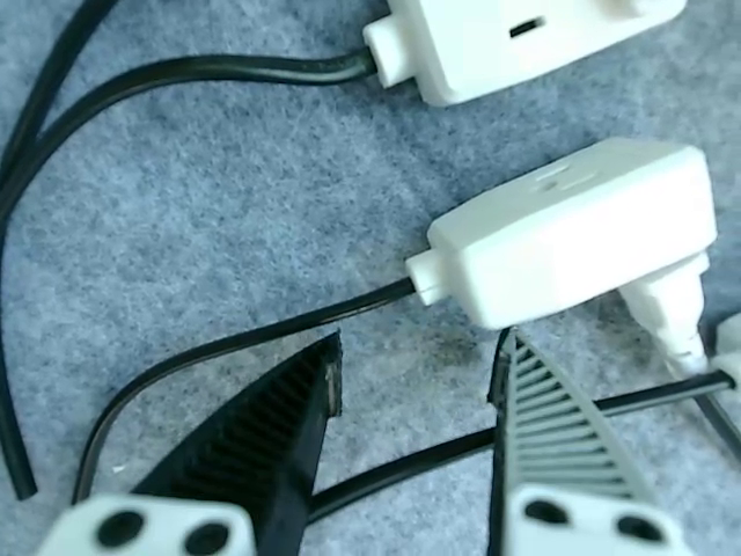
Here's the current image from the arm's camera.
Before I go further, how long is the white socket block at (579, 248), in m? No need to be exact.
Answer: 0.06
